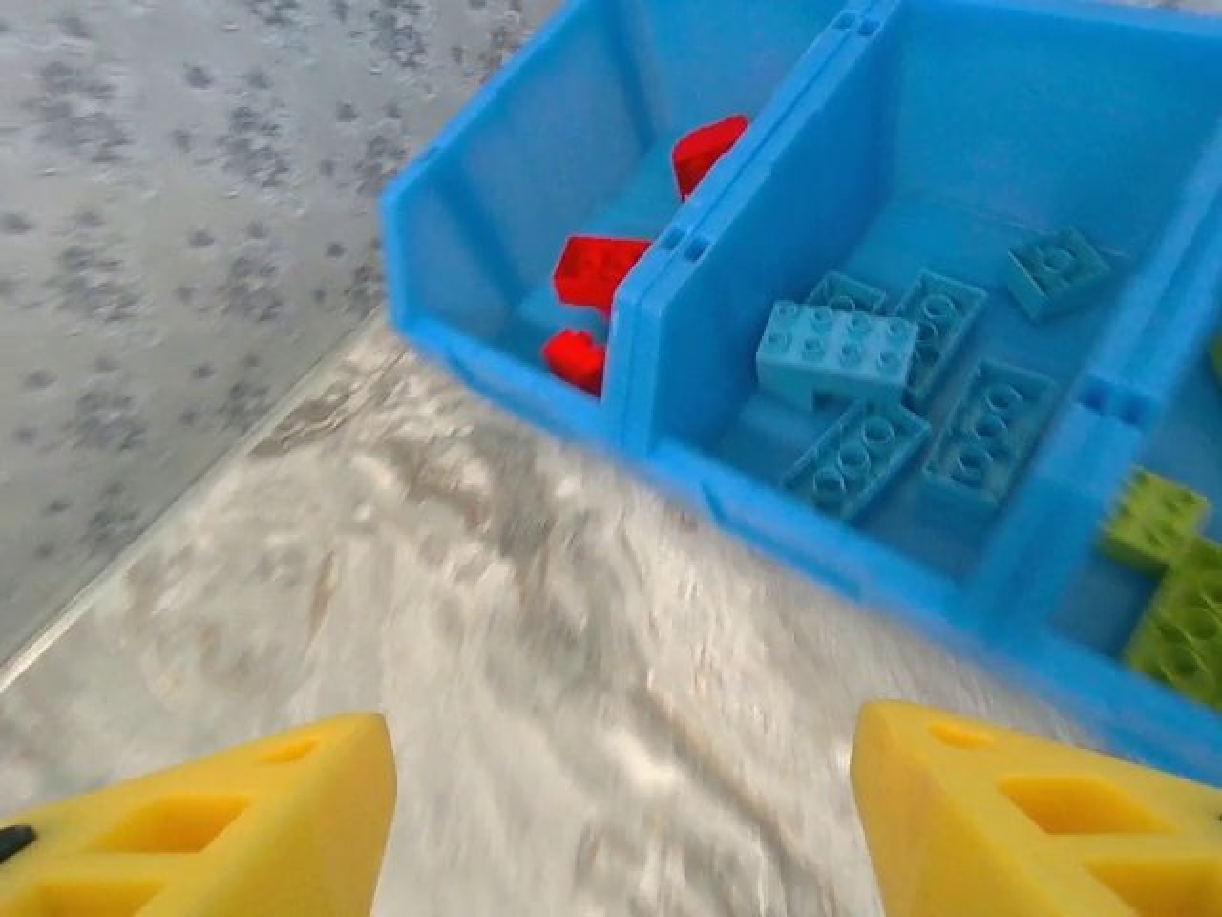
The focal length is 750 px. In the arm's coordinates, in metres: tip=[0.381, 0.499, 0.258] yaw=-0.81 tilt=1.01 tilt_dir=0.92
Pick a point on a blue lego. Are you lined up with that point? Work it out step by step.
Blue lego: pixel (1054, 272)
Where the gripper would land if lowered straight down: (766, 857)
Offset right in the picture ≈ 0.160 m
Offset up in the picture ≈ 0.229 m
Picture right, in the arm's axes = (cos(yaw), sin(yaw)) = (cos(-0.81), sin(-0.81)) = (0.689, -0.724)
Picture up, in the arm's axes = (-sin(yaw), cos(yaw)) = (0.724, 0.689)
Move = offset right × picture right + offset up × picture up = 0.160 × (0.689, -0.724) + 0.229 × (0.724, 0.689) = (0.276, 0.042) m
New position = tip + move = (0.381, 0.499) + (0.276, 0.042) = (0.657, 0.541) m
Length of the move = √(0.276² + 0.042²) = 0.279 m
Lined up (within 0.02 m)? 0.279 ≥ 0.02, so no
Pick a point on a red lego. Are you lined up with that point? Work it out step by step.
Red lego: pixel (596, 262)
Where the gripper would land if lowered straight down: (766, 857)
Offset right in the picture ≈ -0.050 m
Offset up in the picture ≈ 0.264 m
Picture right, in the arm's axes = (cos(yaw), sin(yaw)) = (cos(-0.81), sin(-0.81)) = (0.689, -0.724)
Picture up, in the arm's axes = (-sin(yaw), cos(yaw)) = (0.724, 0.689)
Move = offset right × picture right + offset up × picture up = -0.050 × (0.689, -0.724) + 0.264 × (0.724, 0.689) = (0.157, 0.218) m
New position = tip + move = (0.381, 0.499) + (0.157, 0.218) = (0.538, 0.717) m
Length of the move = √(0.157² + 0.218²) = 0.269 m
Lined up (within 0.02 m)? 0.269 ≥ 0.02, so no
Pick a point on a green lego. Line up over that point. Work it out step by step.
Green lego: pixel (1159, 514)
Where the gripper would land if lowered straight down: (766, 857)
Offset right in the picture ≈ 0.163 m
Offset up in the picture ≈ 0.109 m
Picture right, in the arm's axes = (cos(yaw), sin(yaw)) = (cos(-0.81), sin(-0.81)) = (0.689, -0.724)
Picture up, in the arm's axes = (-sin(yaw), cos(yaw)) = (0.724, 0.689)
Move = offset right × picture right + offset up × picture up = 0.163 × (0.689, -0.724) + 0.109 × (0.724, 0.689) = (0.191, -0.043) m
New position = tip + move = (0.381, 0.499) + (0.191, -0.043) = (0.572, 0.456) m
Length of the move = √(0.191² + (-0.043)²) = 0.196 m
Already lined up (within 0.02 m)? 0.196 ≥ 0.02, so no
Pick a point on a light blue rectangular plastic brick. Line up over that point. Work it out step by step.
Light blue rectangular plastic brick: pixel (821, 352)
Where the gripper would land if lowered straight down: (766, 857)
Offset right in the picture ≈ 0.050 m
Offset up in the picture ≈ 0.187 m
Picture right, in the arm's axes = (cos(yaw), sin(yaw)) = (cos(-0.81), sin(-0.81)) = (0.689, -0.724)
Picture up, in the arm's axes = (-sin(yaw), cos(yaw)) = (0.724, 0.689)
Move = offset right × picture right + offset up × picture up = 0.050 × (0.689, -0.724) + 0.187 × (0.724, 0.689) = (0.170, 0.093) m
New position = tip + move = (0.381, 0.499) + (0.170, 0.093) = (0.551, 0.592) m
Length of the move = √(0.170² + 0.093²) = 0.194 m
Already lined up (within 0.02 m)? 0.194 ≥ 0.02, so no
